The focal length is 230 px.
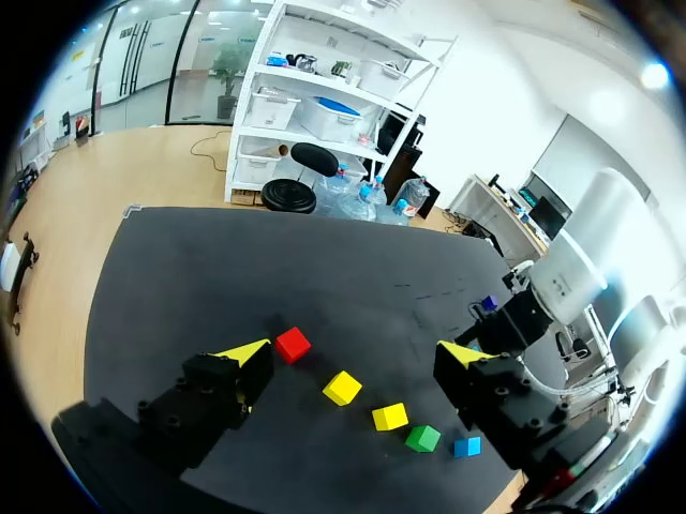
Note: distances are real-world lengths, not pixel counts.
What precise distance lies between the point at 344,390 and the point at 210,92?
347.5cm

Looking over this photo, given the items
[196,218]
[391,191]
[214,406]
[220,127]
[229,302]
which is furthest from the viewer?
[220,127]

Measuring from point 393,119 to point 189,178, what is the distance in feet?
6.045

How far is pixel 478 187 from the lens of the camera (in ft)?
8.848

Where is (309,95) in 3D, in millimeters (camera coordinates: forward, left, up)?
(1359, 336, 1266)

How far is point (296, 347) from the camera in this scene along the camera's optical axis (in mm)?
241

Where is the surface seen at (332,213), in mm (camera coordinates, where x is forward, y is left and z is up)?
(1370, 126, 296)

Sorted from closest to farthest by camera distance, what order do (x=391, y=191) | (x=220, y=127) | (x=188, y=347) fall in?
(x=188, y=347) < (x=391, y=191) < (x=220, y=127)

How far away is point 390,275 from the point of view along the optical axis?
43.5 cm

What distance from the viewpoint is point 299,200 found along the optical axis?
46.42 inches

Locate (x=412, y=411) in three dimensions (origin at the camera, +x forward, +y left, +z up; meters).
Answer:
(0.262, -0.084, -0.214)

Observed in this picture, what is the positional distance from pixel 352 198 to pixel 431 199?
1249 mm

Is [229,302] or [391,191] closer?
[229,302]

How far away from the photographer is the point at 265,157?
50.51 inches

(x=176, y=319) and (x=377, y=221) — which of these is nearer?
(x=176, y=319)

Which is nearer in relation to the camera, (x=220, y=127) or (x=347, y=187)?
(x=347, y=187)

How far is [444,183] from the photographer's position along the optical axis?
253.5 cm

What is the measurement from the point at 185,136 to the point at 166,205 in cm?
140.1

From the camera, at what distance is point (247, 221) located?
37.5cm

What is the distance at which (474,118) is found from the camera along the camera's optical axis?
1.826 metres

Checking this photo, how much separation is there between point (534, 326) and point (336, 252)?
1.138ft

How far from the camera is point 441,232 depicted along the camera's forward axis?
0.668 meters

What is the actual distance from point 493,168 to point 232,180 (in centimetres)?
297.6
